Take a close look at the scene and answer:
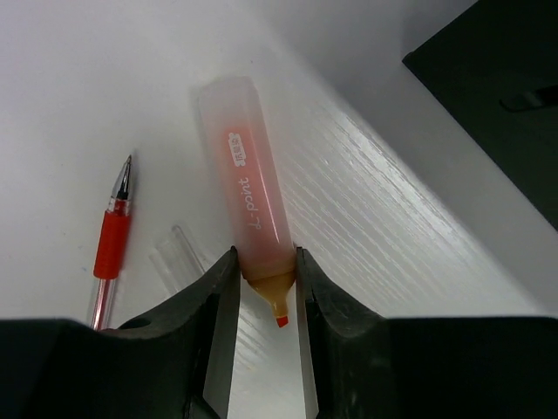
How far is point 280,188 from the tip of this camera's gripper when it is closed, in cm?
3.0

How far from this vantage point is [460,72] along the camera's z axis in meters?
0.12

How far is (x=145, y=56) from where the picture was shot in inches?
5.53

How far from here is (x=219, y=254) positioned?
0.16m

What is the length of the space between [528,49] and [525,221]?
3.87 inches

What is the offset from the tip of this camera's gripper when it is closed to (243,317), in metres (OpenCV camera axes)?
(-0.012, 0.030, 0.012)

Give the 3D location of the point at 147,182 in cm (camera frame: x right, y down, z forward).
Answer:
(-5.8, -1.3, 14.9)

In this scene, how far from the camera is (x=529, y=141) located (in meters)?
0.12

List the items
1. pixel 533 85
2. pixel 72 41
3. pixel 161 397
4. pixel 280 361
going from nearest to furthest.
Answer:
pixel 161 397, pixel 533 85, pixel 72 41, pixel 280 361

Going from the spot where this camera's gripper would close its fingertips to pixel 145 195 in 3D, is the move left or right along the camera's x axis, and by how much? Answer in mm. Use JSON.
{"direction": "left", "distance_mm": 54}

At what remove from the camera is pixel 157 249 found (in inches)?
6.09

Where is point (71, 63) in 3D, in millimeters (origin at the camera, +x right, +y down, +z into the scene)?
(-86, -61, 140)

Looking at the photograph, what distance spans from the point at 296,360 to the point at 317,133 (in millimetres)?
107

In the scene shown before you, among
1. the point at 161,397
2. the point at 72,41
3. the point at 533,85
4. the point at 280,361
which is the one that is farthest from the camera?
the point at 280,361

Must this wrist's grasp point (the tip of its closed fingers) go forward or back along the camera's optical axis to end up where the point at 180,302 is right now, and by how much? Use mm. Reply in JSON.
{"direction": "back", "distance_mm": 60}

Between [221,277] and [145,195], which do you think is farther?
[145,195]

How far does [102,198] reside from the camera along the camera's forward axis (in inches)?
5.91

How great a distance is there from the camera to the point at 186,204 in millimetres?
151

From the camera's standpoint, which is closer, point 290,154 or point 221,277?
point 221,277

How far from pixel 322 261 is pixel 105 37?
0.430 ft

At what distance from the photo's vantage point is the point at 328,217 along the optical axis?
0.15 m

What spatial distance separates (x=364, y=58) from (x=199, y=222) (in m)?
0.10

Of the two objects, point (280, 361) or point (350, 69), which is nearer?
point (350, 69)

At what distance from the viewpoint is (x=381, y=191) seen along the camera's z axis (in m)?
0.15

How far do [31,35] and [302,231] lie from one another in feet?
0.45

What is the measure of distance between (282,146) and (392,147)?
0.05m

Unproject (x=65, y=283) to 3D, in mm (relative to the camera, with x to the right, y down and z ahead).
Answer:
(-99, 33, 157)
